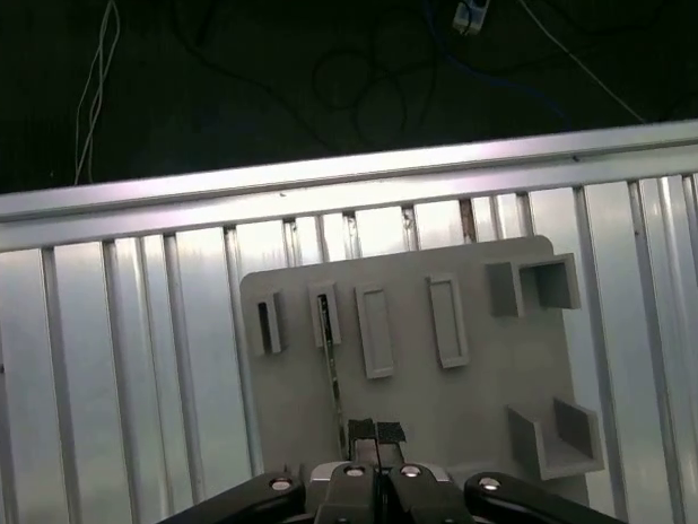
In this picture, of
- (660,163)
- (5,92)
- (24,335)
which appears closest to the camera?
(24,335)

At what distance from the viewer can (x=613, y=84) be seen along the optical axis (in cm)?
118.6

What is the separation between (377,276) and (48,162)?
1149mm

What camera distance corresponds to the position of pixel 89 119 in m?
1.11

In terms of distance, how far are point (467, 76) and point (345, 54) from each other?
1.051 ft

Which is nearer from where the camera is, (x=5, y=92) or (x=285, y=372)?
(x=285, y=372)

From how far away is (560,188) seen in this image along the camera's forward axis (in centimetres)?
31.0

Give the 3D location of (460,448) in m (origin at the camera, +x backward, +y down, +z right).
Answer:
(-0.288, 0.121, 0.072)

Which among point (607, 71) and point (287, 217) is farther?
point (607, 71)

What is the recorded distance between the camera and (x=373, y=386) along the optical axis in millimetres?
287

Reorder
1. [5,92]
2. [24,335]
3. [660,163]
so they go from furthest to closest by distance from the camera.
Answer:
[5,92]
[660,163]
[24,335]

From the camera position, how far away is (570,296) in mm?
260

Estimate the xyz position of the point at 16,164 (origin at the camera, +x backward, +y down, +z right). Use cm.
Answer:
(-109.9, -24.4, -83.2)

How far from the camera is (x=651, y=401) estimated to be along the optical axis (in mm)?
303

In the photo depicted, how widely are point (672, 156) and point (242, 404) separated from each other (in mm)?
340

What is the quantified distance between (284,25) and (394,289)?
1.08 m

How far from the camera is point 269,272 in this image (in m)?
0.29

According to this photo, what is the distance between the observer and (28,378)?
0.28 meters

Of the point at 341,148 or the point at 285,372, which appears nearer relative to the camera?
the point at 285,372

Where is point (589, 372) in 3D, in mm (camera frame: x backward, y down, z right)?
(-302, 75, 162)

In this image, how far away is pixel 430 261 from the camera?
0.962ft

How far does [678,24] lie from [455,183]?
134.5 cm

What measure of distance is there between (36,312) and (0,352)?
36 millimetres
